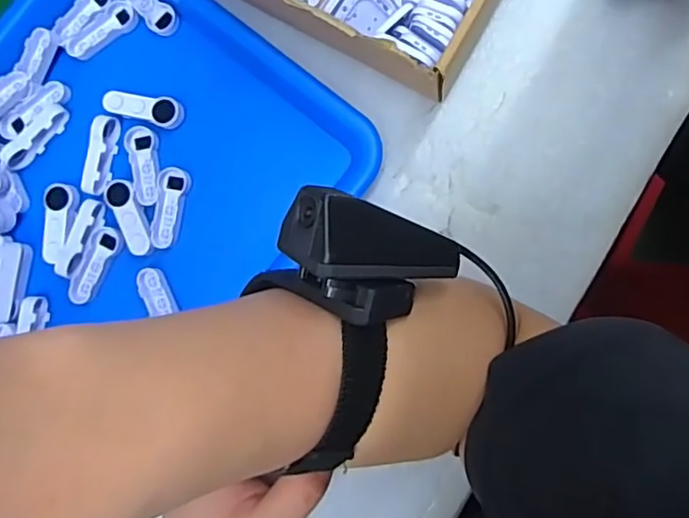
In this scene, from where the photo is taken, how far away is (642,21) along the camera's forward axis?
0.345 m

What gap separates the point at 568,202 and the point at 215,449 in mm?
258

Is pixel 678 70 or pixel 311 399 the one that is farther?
pixel 678 70

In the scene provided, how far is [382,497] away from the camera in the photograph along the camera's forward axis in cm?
37.7

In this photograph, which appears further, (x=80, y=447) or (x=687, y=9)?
(x=687, y=9)

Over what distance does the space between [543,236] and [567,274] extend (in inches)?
1.08

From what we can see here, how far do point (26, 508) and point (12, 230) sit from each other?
1.009 ft

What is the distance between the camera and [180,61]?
39.4cm

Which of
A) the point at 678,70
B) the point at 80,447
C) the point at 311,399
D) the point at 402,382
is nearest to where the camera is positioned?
the point at 80,447

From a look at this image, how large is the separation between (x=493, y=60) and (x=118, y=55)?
0.247 metres

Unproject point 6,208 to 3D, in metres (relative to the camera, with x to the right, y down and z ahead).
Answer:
(-0.215, -0.035, 0.402)

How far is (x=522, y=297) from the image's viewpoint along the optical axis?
363 mm

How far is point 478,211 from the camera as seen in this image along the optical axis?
366 mm

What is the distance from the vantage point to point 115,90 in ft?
1.304

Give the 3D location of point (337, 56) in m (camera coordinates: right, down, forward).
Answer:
(-0.004, -0.133, 0.381)

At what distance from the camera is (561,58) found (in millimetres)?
353

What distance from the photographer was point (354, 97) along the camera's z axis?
380 mm

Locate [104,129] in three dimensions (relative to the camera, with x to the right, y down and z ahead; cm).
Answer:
(-15.2, -8.4, 38.8)

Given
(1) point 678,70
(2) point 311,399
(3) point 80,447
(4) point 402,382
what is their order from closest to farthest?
(3) point 80,447
(2) point 311,399
(4) point 402,382
(1) point 678,70

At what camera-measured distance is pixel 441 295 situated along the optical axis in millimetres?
261

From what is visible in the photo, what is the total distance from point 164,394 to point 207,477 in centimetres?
2.7

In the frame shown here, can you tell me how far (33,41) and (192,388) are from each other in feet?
1.062

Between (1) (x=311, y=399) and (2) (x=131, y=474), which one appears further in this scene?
(1) (x=311, y=399)
